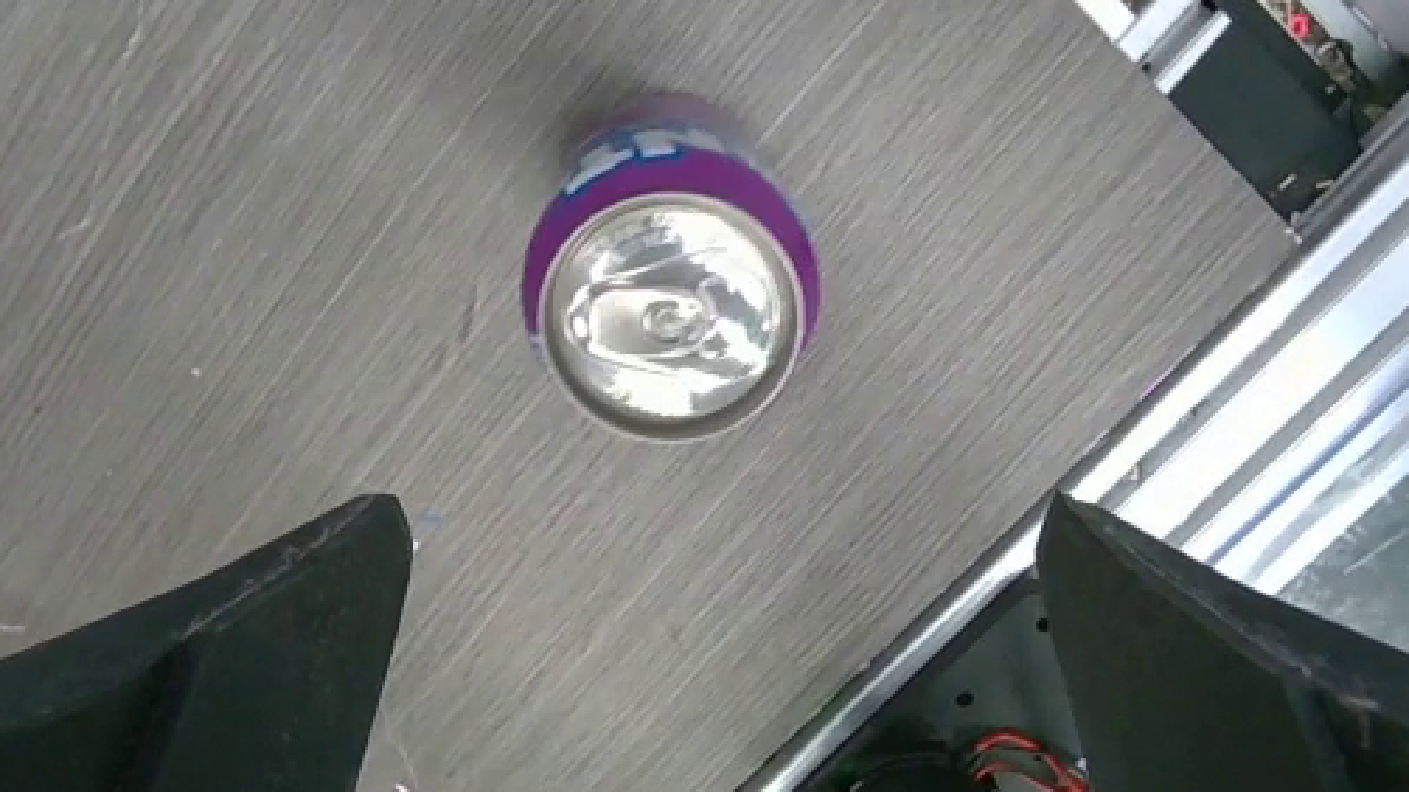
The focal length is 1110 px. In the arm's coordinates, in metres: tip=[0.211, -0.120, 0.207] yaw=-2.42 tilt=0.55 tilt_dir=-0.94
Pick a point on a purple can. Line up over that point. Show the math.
Purple can: at (675, 299)
Going straight down, the gripper lands at: (700, 339)
Gap right in the picture ≈ -0.005 m
Gap up in the picture ≈ 0.010 m
Picture right, in the arm's axes = (cos(yaw), sin(yaw)) = (cos(-2.42), sin(-2.42)) = (-0.751, -0.661)
Picture up, in the arm's axes = (-sin(yaw), cos(yaw)) = (0.661, -0.751)
Move = gap right · picture right + gap up · picture up = -0.005 · (-0.751, -0.661) + 0.010 · (0.661, -0.751) = (0.010, -0.004) m
Goal = tip + move = (0.211, -0.120) + (0.010, -0.004) = (0.221, -0.124) m
Length of the move = √(0.010² + (-0.004)²) = 0.011 m
Lined up before the move (within 0.02 m)? 0.011 < 0.02, so yes
